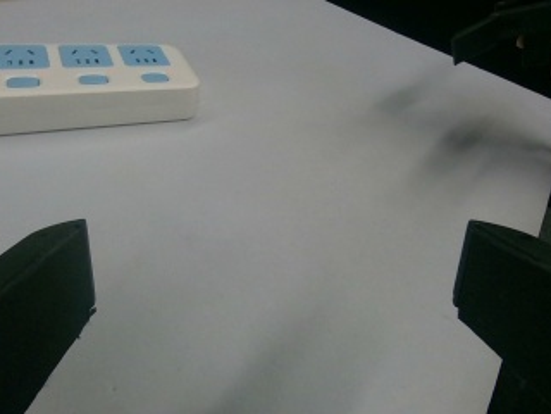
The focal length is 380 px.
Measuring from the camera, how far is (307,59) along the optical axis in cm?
42.0

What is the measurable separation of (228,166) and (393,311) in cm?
14.0

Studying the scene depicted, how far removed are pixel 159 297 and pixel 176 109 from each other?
0.15 metres

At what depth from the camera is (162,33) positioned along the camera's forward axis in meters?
0.38

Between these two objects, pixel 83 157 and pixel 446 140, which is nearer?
pixel 83 157

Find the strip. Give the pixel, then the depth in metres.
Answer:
(59,88), 0.223 metres

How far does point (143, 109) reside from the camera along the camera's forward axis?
0.26 meters

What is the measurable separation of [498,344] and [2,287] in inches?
3.67

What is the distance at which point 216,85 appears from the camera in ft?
1.10

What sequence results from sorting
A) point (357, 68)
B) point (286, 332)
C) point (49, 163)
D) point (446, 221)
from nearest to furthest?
point (286, 332) → point (49, 163) → point (446, 221) → point (357, 68)

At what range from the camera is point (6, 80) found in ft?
0.71

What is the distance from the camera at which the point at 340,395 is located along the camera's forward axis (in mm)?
173

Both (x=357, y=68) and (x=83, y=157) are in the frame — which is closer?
(x=83, y=157)

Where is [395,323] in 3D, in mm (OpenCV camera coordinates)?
(64, 63, 209)

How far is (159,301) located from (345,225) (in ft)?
0.43

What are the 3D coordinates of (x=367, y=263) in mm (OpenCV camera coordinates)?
(55, 34, 235)

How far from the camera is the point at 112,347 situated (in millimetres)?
158

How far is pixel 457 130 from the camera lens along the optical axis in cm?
39.3
